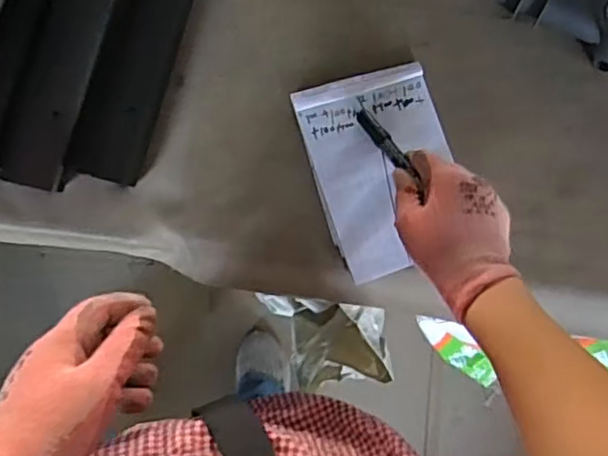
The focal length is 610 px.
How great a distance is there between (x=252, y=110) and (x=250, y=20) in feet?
0.286

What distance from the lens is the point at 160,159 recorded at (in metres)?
0.547

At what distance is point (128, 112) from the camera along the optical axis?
1.755 feet

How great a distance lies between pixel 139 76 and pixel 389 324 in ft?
3.108

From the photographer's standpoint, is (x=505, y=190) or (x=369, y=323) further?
(x=369, y=323)

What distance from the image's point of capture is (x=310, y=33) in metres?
0.559

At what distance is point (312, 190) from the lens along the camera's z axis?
1.812 ft

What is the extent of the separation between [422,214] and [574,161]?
21.4 centimetres

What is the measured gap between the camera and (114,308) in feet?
1.396

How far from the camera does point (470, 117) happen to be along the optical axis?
56.7cm

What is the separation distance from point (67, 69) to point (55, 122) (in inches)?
1.78

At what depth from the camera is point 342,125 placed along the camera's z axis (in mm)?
553

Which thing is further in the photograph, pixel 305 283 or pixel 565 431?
pixel 305 283

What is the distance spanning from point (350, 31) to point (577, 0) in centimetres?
23.2

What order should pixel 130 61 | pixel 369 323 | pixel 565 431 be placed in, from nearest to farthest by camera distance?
pixel 565 431
pixel 130 61
pixel 369 323

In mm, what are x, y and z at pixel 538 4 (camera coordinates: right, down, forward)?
(223, -213, 540)

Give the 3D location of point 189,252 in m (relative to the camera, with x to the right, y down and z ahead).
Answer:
(-0.098, 0.019, 0.553)

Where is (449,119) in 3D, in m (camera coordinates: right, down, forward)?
(0.140, -0.104, 0.563)

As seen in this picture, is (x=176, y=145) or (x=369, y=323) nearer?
(x=176, y=145)

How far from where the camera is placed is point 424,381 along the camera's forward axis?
4.349 feet

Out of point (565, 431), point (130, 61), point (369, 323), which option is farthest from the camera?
point (369, 323)

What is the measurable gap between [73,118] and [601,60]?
1.626 ft

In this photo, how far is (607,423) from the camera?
1.199 feet
